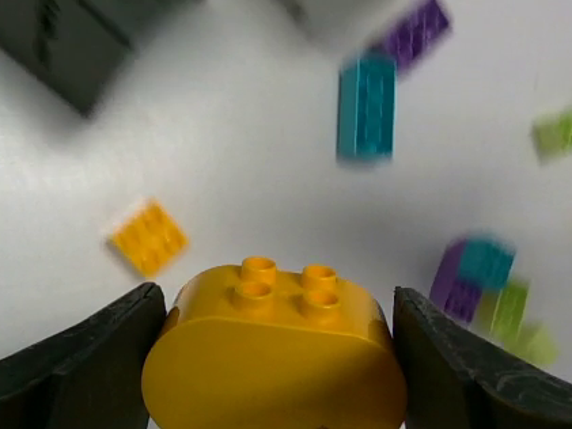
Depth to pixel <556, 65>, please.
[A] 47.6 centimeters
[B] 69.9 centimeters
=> [A]
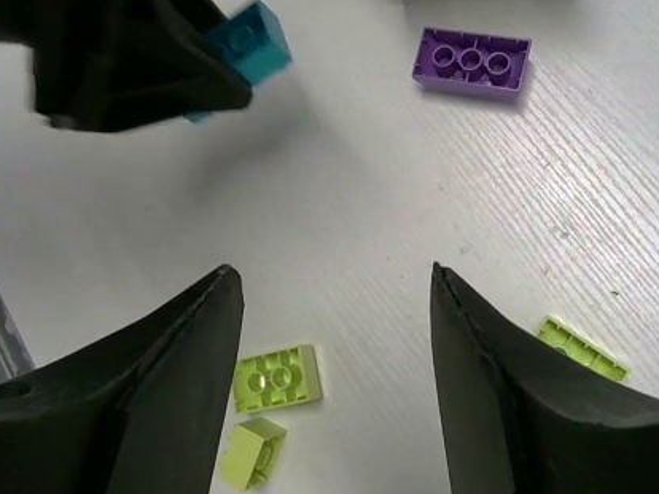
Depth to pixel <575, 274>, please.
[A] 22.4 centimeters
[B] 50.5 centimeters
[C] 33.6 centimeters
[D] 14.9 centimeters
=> [C]
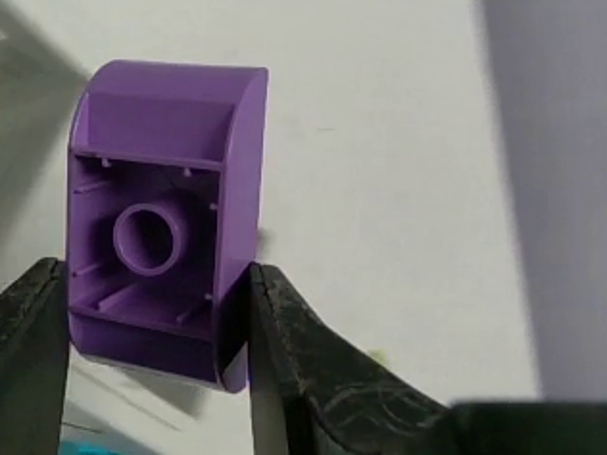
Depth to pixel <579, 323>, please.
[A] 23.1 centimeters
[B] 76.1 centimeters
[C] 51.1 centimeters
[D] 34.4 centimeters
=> [B]
